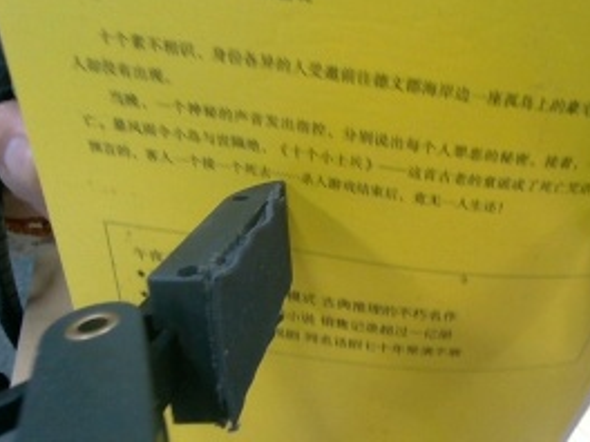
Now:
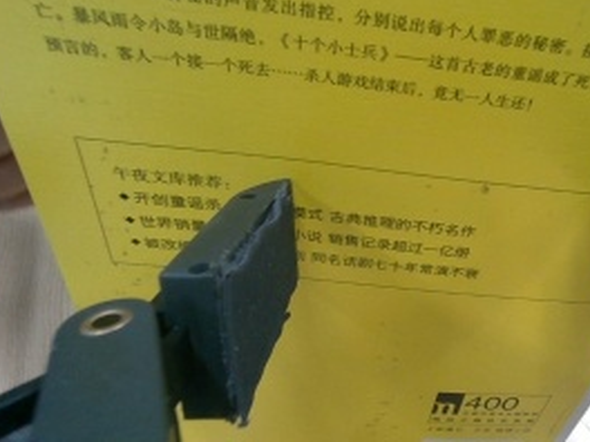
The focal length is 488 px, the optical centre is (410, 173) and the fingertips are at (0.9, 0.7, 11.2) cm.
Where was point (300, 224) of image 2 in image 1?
[295, 305]
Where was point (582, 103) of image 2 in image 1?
[547, 204]
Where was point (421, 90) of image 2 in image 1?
[402, 195]
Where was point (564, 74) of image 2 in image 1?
[529, 181]
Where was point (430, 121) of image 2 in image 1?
[410, 222]
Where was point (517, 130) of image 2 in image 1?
[490, 230]
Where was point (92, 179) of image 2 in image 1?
[116, 258]
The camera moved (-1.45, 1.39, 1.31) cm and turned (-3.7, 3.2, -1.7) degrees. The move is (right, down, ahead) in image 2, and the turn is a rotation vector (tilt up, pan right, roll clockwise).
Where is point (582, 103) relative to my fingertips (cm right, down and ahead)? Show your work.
Same point in image 1: (547, 204)
Lens distortion: small
Corrected for the turn = (547, 204) rotated by (3.7, -3.2, 1.7) degrees = (517, 176)
Shift in y = 176 − 103 = 73 px
Pixels from centre = 176 − 173 = 3 px
Depth = (focal length × move down − pixels from centre × move ahead) ÷ shift = (488 × 1.39 − 3 × 1.31) ÷ 73 = (678.32 − 3.93) ÷ 73 = 674.39 ÷ 73 = 9.2 cm
Right of the camera = (x − centre x) × depth ÷ focal length = (582 − 410) × 9.2 ÷ 488 = 3.2 cm
Down from the camera = (y − centre y) × depth ÷ focal length = (103 − 173) × 9.2 ÷ 488 = -1.3 cm
Offset = (right, down, depth) − fingertips = (3.2, -1.3, 9.2) − (0.9, 0.7, 11.2) = (2.3, -2.0, -2.0) cm
Would the fingertips close on that exact spot? no
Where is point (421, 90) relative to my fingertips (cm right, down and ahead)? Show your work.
Same point in image 1: (402, 195)
Lens distortion: small
Corrected for the turn = (402, 195) rotated by (3.7, -3.2, 1.7) degrees = (375, 163)
Shift in y = 163 − 90 = 73 px
Pixels from centre = 163 − 173 = -10 px
Depth = (focal length × move down − pixels from centre × move ahead) ÷ shift = (488 × 1.39 − (-10) × 1.31) ÷ 73 = (678.32 − (-13.1)) ÷ 73 = 691.42 ÷ 73 = 9.5 cm
Right of the camera = (x − centre x) × depth ÷ focal length = (421 − 410) × 9.5 ÷ 488 = 0.2 cm
Down from the camera = (y − centre y) × depth ÷ focal length = (90 − 173) × 9.5 ÷ 488 = -1.6 cm
Offset = (right, down, depth) − fingertips = (0.2, -1.6, 9.5) − (0.9, 0.7, 11.2) = (-0.7, -2.3, -1.7) cm
Would the fingertips close on that exact spot? no
